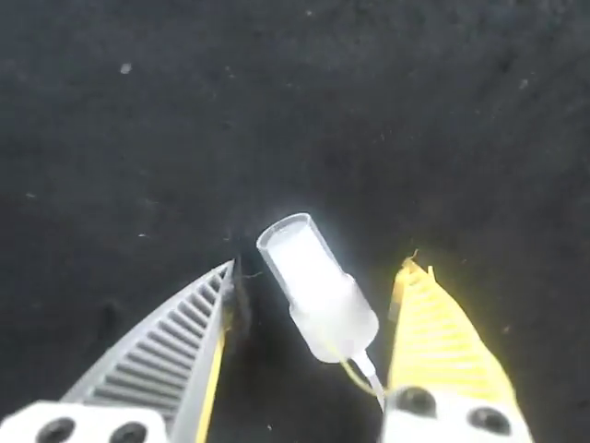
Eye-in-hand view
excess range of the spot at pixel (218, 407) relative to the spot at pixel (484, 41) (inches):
1.1
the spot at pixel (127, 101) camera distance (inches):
4.3
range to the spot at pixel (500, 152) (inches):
5.0
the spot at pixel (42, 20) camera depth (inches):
3.9
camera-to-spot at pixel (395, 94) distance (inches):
4.6
